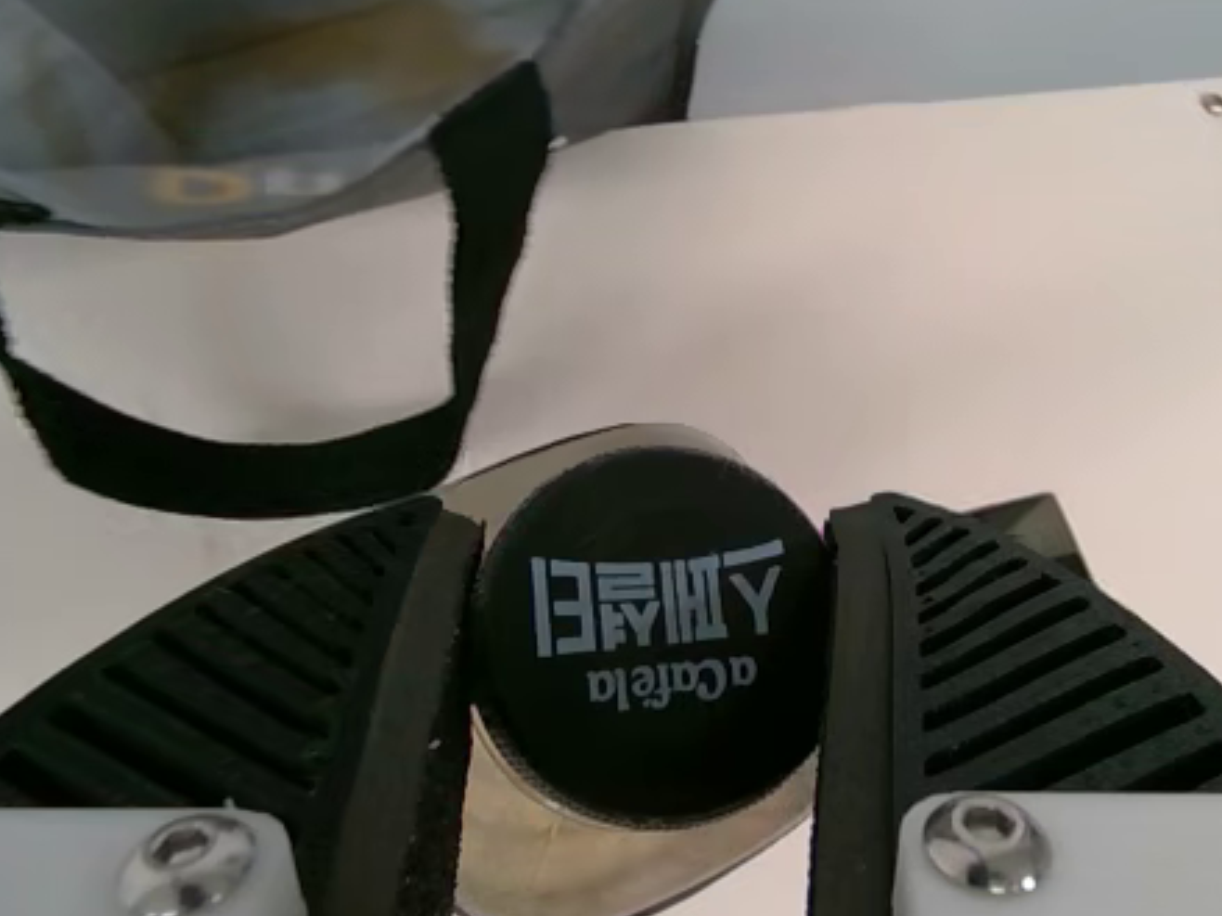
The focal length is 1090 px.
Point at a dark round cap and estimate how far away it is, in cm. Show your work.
Location: (652, 597)
Edges: (649, 449), (649, 822)
Apparent size = 822 - 449 = 373 px
Actual size ≈ 3.8 cm
Depth = focal length · actual size / apparent size = 1090 · 3.8 / 373 = 11.1 cm
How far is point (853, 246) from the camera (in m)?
0.461
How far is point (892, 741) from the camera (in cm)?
8.6
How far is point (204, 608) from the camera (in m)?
0.099
